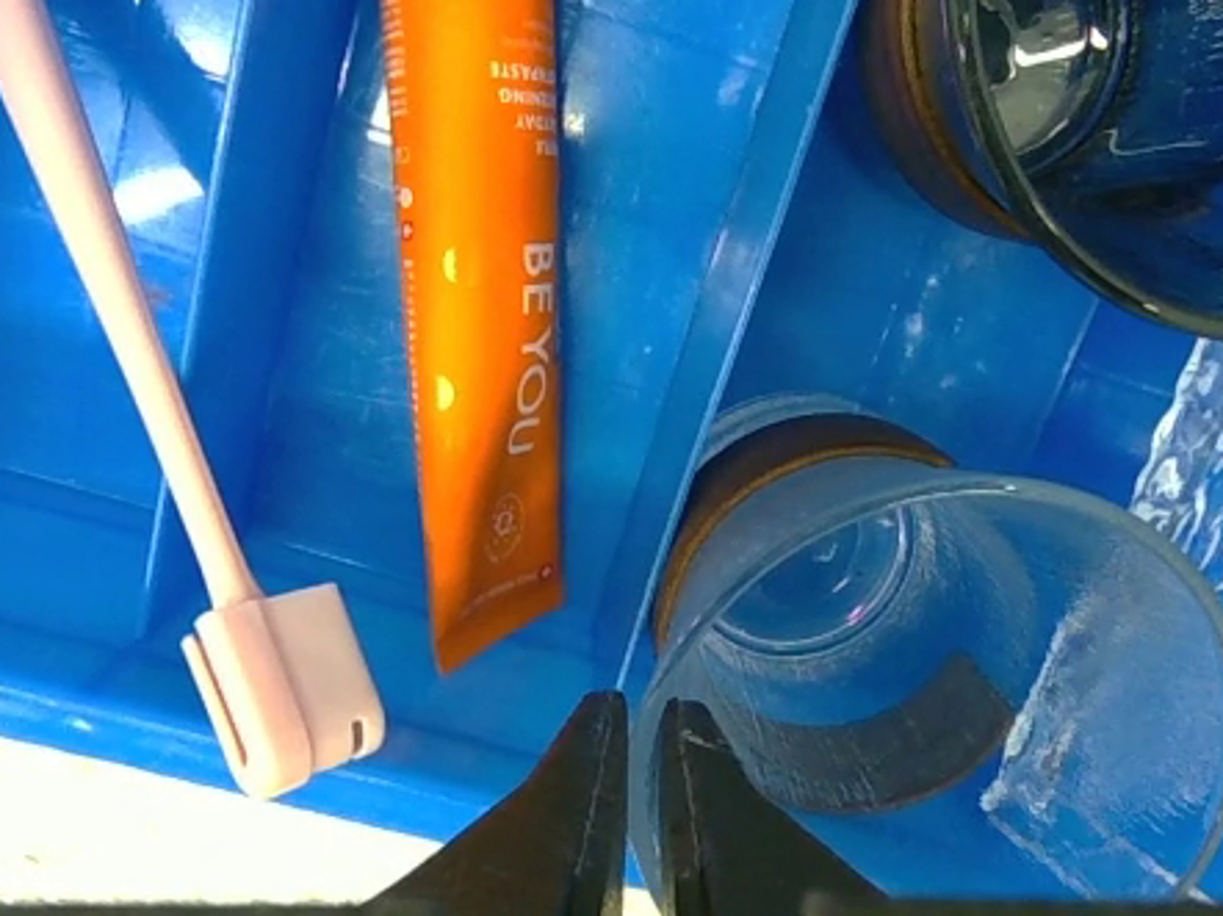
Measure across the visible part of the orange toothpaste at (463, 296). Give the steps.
Real size ≈ 2.8 cm
Endpoints: (404, 299), (556, 292)
Apparent size = √((556 − 404)² + (299 − 292)²) = 152 px
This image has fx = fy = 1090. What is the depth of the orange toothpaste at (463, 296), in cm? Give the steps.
Distance = focal length × real size / apparent size = 1090 × 2.8 / 152 = 20.1 cm
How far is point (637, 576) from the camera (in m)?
0.219
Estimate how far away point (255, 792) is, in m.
0.158
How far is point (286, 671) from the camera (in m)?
0.159
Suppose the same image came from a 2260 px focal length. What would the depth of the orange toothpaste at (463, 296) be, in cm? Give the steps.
Distance = focal length × real size / apparent size = 2260 × 2.8 / 152 = 41.6 cm
